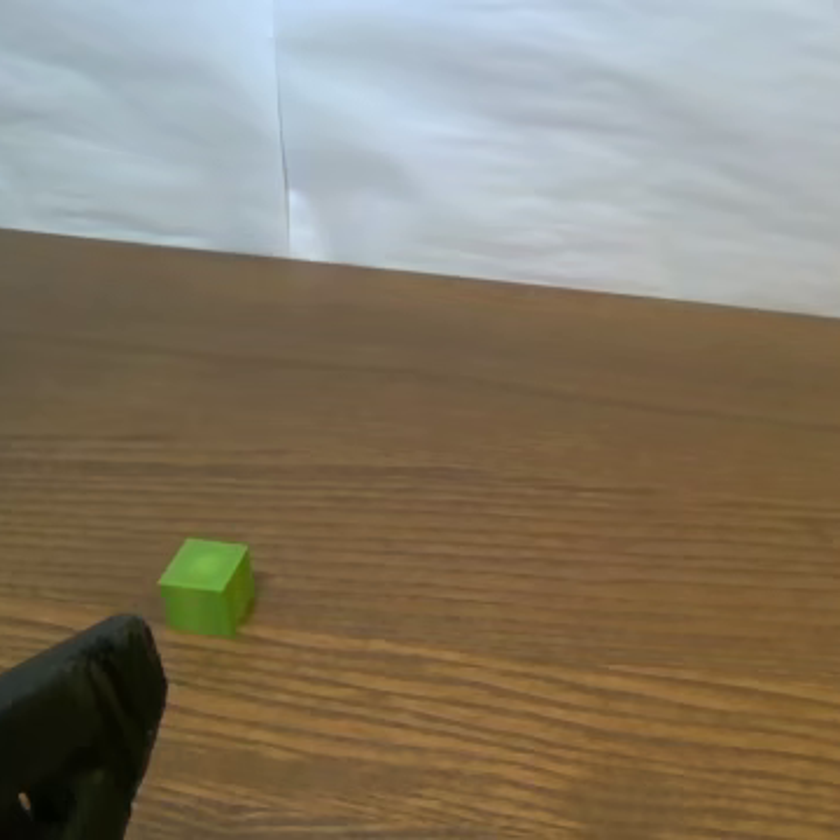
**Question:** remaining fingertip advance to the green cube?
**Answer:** Around 13.4 cm forward.

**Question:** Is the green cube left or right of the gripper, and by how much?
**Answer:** Close to 13.5 cm left.

